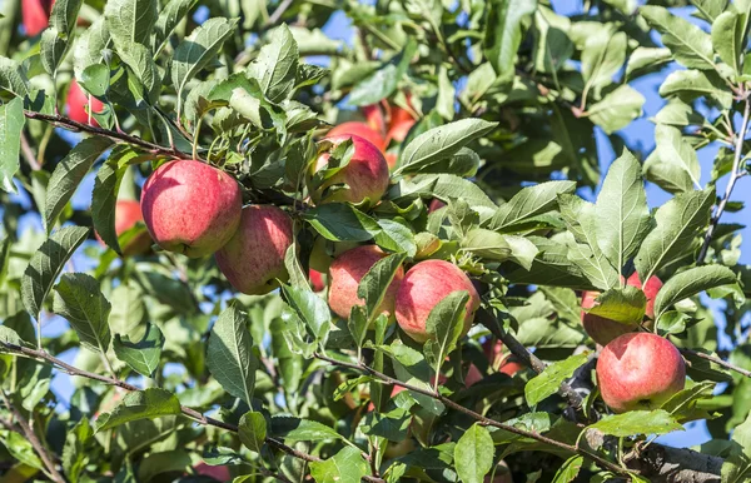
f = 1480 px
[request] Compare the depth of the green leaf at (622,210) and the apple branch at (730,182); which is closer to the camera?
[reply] That's the green leaf.
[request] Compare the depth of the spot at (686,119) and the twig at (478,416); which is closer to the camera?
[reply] That's the twig at (478,416).
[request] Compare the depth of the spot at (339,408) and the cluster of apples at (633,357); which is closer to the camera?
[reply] That's the cluster of apples at (633,357).
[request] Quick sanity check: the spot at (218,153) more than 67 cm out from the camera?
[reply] yep
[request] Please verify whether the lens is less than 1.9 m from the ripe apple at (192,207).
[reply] yep
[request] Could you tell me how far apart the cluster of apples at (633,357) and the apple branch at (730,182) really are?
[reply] 11.5 in or so.
